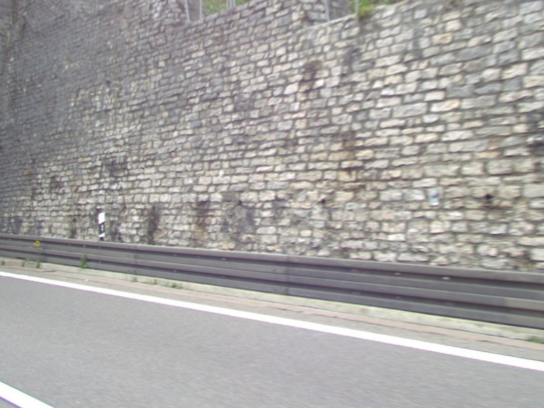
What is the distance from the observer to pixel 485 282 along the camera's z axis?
6.28m

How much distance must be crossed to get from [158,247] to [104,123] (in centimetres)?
420

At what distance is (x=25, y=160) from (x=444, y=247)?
1333 centimetres

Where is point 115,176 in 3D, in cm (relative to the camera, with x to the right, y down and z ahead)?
(-391, -66, 1245)

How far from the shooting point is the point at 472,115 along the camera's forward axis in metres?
7.20

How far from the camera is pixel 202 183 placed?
1038 centimetres

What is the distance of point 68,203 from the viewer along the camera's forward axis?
13.5m

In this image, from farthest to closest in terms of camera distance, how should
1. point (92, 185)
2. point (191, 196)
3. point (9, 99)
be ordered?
point (9, 99)
point (92, 185)
point (191, 196)

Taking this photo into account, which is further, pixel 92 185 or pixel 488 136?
pixel 92 185

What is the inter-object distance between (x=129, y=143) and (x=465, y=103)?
8.04 m

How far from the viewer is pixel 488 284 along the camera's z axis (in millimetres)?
6241

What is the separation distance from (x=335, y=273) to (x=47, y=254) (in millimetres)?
8612

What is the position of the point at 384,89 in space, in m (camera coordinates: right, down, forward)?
(1.82, -1.81, 8.28)

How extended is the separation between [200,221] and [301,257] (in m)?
2.87

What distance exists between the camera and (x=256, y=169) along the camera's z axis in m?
9.61

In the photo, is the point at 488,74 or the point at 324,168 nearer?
the point at 488,74

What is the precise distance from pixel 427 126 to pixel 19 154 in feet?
43.6

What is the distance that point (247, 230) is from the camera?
936cm

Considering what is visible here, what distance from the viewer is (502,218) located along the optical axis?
6692mm

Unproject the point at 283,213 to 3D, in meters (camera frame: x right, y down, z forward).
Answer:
(0.19, 0.16, 8.95)

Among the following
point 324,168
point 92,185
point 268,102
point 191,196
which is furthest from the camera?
point 92,185

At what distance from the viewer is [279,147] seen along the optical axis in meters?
9.31

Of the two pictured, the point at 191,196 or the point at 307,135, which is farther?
the point at 191,196
